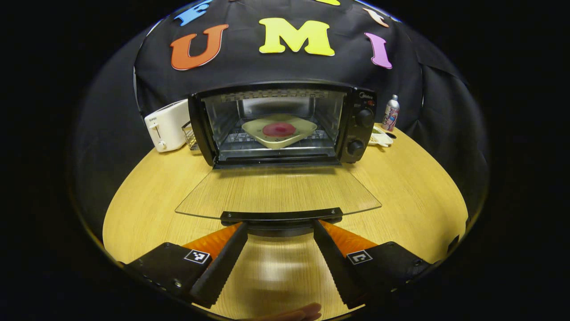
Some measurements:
Query: Do you have the white toaster in sight? Yes or no?
Result: yes
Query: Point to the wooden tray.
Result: not found
Query: Does the pale squarish plate or the spot at pixel (363, 100) sit farther from the camera?
Result: the pale squarish plate
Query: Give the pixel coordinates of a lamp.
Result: no lamp in view
Query: Between the spot at pixel (283, 260) and the spot at pixel (191, 189), what's the distance? Round it. Don't use digits.
Result: ten inches
Query: The spot at pixel (353, 124) — depth? Round it. Don't use digits.
Result: ten inches
